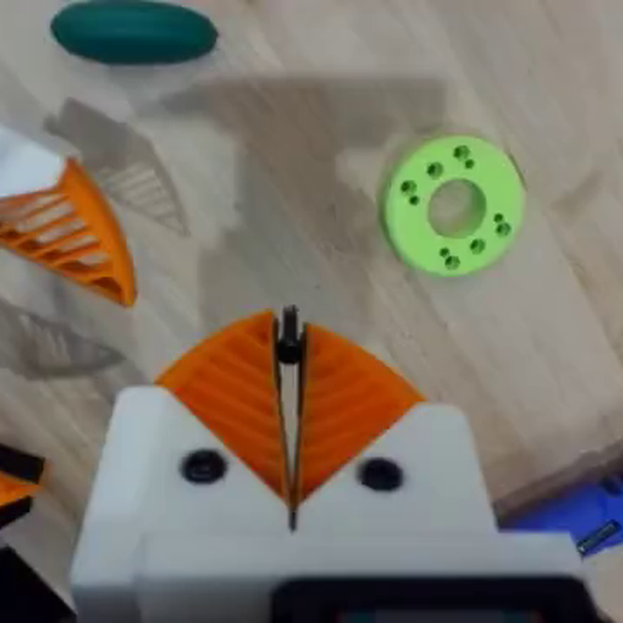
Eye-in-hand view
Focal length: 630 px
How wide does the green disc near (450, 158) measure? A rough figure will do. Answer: 9 centimeters
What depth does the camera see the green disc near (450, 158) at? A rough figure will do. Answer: 39 centimeters
